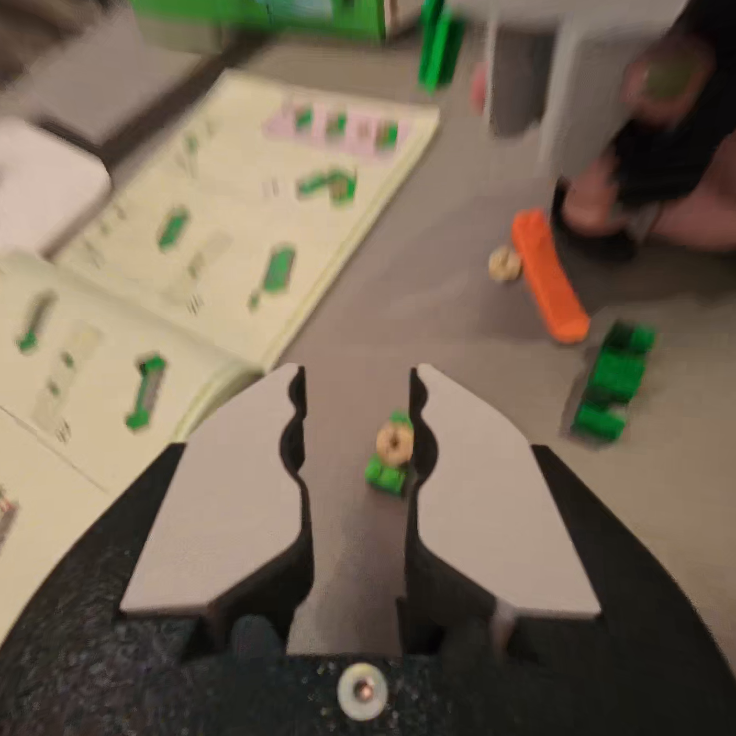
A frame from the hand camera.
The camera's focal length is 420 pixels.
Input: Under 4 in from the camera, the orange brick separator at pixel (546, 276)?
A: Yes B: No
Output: B: No
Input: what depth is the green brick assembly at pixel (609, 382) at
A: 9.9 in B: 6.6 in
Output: B: 6.6 in
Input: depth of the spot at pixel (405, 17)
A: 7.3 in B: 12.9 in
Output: B: 12.9 in
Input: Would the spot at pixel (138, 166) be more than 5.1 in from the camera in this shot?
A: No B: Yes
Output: B: Yes
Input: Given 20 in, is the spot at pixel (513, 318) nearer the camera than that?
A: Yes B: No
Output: A: Yes
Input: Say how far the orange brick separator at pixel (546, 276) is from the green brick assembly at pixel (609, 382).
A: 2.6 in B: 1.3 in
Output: A: 2.6 in
